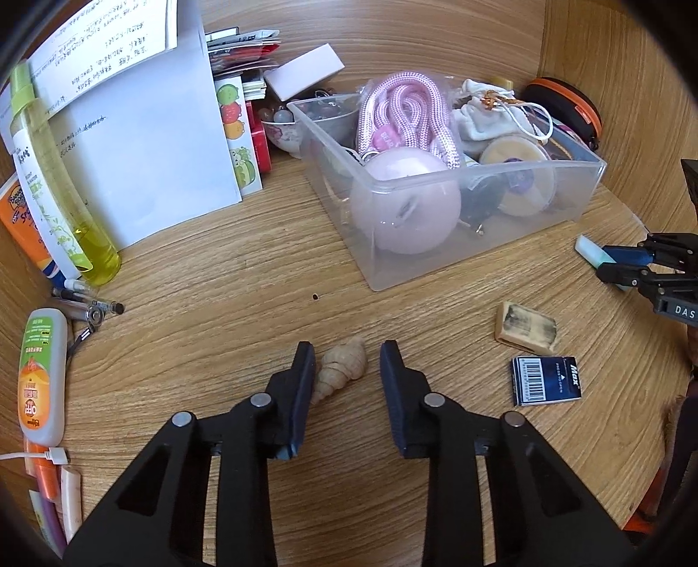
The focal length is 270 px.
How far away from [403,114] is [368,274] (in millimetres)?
134

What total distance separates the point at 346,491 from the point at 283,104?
29.3cm

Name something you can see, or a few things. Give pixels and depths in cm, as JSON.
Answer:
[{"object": "shell", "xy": [342, 367], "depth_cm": 11.5}]

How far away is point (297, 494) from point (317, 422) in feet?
0.12

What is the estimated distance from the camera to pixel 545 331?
123mm

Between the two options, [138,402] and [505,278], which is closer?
[138,402]

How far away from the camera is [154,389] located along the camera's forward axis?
0.371 ft

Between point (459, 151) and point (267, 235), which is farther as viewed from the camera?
point (267, 235)

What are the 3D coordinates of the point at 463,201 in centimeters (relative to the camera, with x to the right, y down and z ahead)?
(5.7, -4.0, 12.0)

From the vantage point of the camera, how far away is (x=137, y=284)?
16.0 centimetres

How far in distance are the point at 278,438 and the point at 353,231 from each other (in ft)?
0.36

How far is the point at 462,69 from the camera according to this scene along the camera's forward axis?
29.2cm

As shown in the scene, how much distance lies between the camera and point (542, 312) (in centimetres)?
14.3

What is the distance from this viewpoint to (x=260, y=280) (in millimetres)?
162

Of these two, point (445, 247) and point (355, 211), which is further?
point (445, 247)

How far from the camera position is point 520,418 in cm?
6.3

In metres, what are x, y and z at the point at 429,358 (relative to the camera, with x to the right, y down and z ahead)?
(0.041, 0.039, 0.129)

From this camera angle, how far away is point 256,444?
2.31 inches
